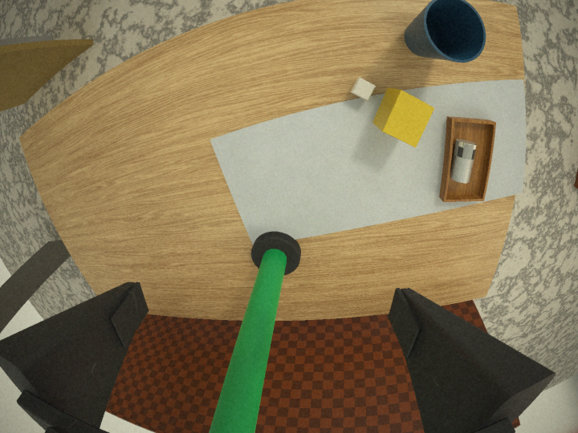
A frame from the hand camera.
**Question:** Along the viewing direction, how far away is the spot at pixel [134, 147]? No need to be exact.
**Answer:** From the viewpoint of this photo, the spot at pixel [134, 147] is 16 in away.

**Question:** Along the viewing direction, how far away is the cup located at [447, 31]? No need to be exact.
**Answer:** From the viewpoint of this photo, the cup located at [447, 31] is 9 in away.

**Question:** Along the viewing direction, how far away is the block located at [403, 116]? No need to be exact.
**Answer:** From the viewpoint of this photo, the block located at [403, 116] is 11 in away.

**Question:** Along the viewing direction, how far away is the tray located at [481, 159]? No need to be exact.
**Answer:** From the viewpoint of this photo, the tray located at [481, 159] is 14 in away.

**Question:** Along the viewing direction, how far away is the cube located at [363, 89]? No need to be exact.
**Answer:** From the viewpoint of this photo, the cube located at [363, 89] is 12 in away.

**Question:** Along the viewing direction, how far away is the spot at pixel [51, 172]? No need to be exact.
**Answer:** From the viewpoint of this photo, the spot at pixel [51, 172] is 18 in away.

